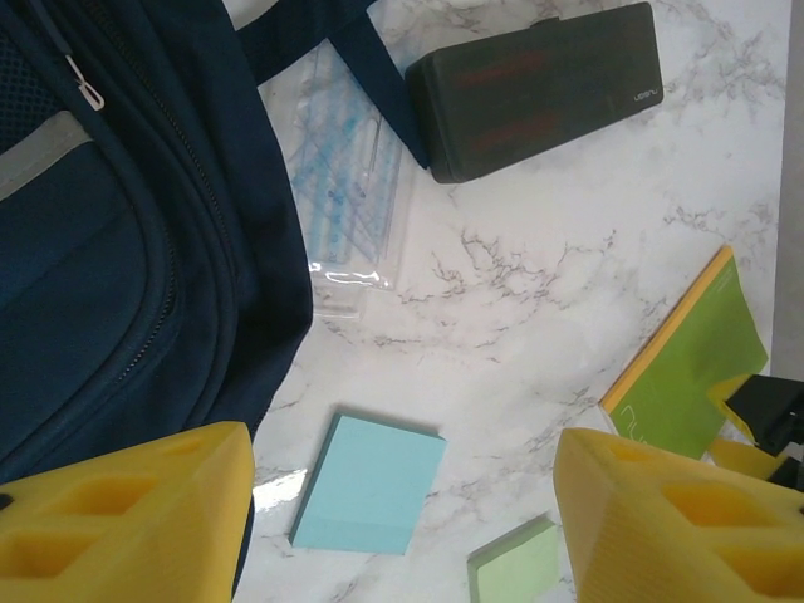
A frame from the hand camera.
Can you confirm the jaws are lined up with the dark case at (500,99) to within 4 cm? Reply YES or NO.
NO.
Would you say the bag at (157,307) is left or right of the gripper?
Left.
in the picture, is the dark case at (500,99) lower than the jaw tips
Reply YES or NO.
NO.
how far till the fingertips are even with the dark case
21.9 cm.
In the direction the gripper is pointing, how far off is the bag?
5.1 cm.
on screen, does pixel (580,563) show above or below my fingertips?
Below.
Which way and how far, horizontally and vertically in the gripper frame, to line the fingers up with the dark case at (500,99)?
5.0 cm right; 3.8 cm up.
